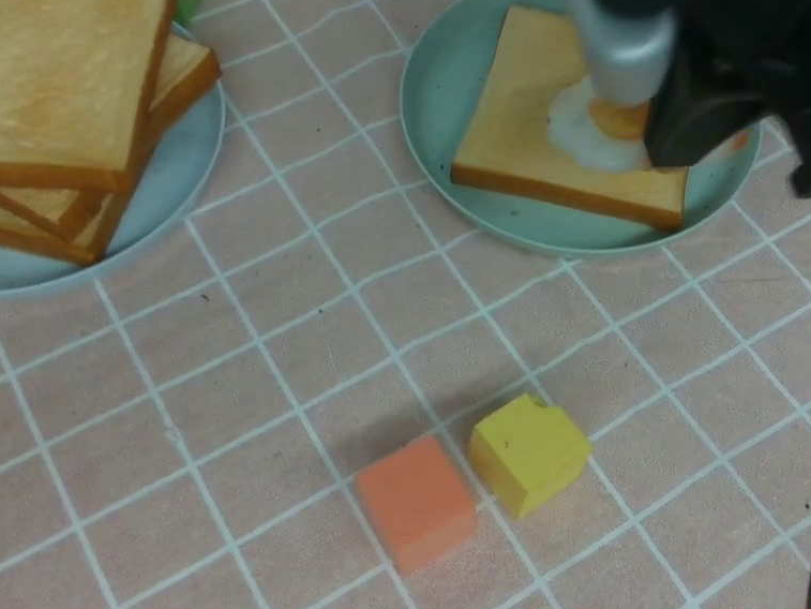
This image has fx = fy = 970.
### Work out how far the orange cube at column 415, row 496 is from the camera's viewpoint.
~37.6 centimetres

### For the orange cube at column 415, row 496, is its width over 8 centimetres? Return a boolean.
false

